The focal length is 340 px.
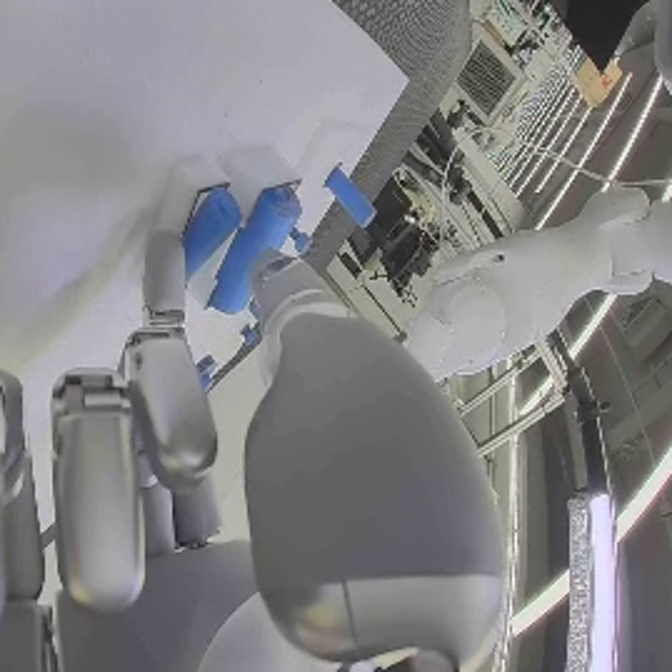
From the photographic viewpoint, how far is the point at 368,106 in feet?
0.804

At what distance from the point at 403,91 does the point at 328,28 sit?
0.704 feet

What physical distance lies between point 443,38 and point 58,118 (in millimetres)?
391

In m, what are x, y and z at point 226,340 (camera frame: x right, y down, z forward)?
(-0.125, 0.005, 0.371)

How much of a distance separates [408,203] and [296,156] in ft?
5.780

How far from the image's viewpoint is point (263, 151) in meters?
0.154

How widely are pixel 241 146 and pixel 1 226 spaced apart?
0.333 ft

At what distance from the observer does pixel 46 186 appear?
61mm

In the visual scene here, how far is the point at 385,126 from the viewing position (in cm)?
35.2

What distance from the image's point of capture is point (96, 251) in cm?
9.3

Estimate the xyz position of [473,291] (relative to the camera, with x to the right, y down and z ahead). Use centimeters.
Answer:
(16.3, -4.1, 39.2)

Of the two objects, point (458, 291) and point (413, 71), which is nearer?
point (413, 71)

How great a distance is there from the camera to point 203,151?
0.375 feet

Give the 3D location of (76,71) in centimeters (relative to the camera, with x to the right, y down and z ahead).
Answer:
(-5.5, -5.1, 5.2)

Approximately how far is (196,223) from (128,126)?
0.152ft

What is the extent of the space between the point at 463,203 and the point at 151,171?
2.635ft

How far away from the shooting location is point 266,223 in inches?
5.82

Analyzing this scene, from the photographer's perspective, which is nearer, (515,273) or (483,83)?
(515,273)

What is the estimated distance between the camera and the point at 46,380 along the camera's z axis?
0.108 meters

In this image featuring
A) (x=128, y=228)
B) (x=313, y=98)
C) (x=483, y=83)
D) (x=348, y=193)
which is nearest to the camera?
(x=128, y=228)

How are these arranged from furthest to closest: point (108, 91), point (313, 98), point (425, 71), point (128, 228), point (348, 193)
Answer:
point (425, 71) → point (348, 193) → point (313, 98) → point (128, 228) → point (108, 91)

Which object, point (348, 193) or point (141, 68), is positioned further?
point (348, 193)

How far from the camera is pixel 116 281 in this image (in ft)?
0.376
